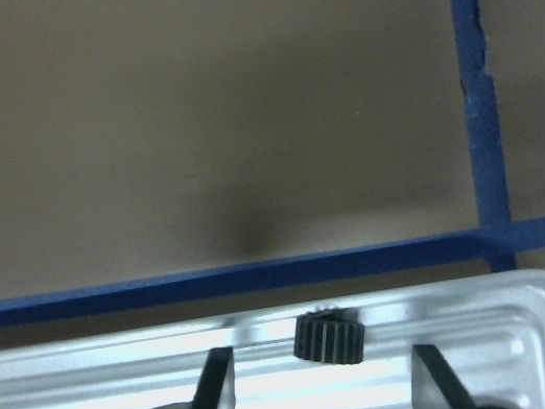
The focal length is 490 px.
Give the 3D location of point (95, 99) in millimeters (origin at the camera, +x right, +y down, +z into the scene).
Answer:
(-60, -35, 164)

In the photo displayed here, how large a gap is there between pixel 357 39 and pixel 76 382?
153mm

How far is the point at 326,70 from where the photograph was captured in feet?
0.504

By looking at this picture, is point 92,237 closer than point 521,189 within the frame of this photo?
No

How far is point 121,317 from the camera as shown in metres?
0.174

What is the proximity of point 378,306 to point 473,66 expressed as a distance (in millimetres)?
81

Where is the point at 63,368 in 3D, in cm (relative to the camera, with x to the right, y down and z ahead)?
(-7.5, 5.9, 17.6)

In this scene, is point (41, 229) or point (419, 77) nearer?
point (419, 77)

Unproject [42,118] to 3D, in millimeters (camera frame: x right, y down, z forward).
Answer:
(-79, -30, 168)

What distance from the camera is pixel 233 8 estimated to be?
0.508ft

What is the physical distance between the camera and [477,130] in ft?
0.493

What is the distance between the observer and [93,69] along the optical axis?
163 millimetres

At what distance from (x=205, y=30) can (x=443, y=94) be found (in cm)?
7.9

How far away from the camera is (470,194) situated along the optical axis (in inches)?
6.02

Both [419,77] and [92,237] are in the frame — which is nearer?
[419,77]

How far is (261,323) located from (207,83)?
81 mm

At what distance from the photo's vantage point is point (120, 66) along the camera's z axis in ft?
0.531

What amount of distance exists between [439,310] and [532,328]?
0.097 ft

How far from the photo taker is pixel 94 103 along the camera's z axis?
0.540 ft

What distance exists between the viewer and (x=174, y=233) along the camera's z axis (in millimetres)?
167

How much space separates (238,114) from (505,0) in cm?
8.9
